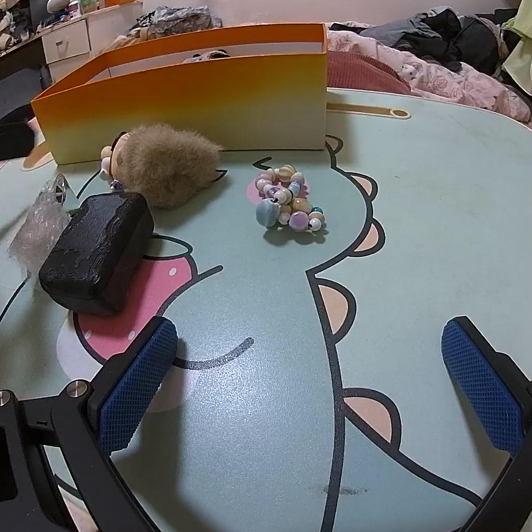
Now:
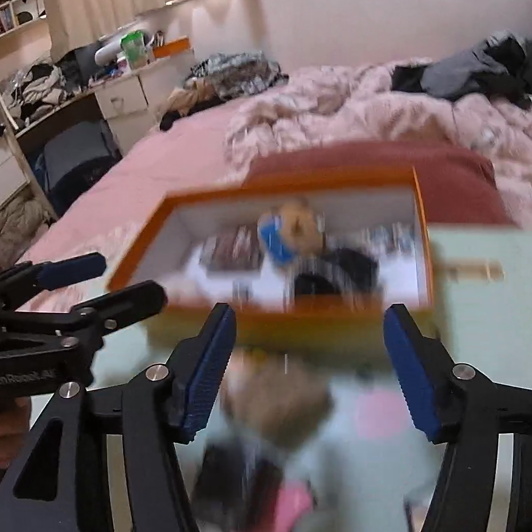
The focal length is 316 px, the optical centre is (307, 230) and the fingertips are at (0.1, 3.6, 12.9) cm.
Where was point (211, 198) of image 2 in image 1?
[137, 52]
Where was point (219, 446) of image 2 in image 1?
[96, 195]
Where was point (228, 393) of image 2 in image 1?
[119, 150]
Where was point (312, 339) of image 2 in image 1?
[213, 117]
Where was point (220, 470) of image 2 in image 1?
[89, 212]
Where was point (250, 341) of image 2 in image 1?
[151, 120]
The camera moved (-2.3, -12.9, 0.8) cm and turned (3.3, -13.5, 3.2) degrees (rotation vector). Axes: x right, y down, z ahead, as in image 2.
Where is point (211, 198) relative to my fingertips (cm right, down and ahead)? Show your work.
Same point in image 1: (137, 52)
Lens distortion: too large to triangulate
Depth ≈ 29.2 cm
Right of the camera ≈ -9.1 cm
Down from the camera ≈ -3.1 cm
From the fingertips = (right, down, depth) − fingertips = (-9.1, -3.1, 29.2) − (0.1, 3.6, 12.9) = (-9.2, -6.7, 16.3) cm
Is that point where the fingertips would close? no
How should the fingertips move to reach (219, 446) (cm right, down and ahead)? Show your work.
Same point in image 1: (96, 195)
Lens distortion: too large to triangulate
Depth ≈ 14.5 cm
Right of the camera ≈ -5.1 cm
Down from the camera ≈ 12.4 cm
From the fingertips = (right, down, depth) − fingertips = (-5.1, 12.4, 14.5) − (0.1, 3.6, 12.9) = (-5.2, 8.8, 1.6) cm
Is that point where the fingertips would close? no
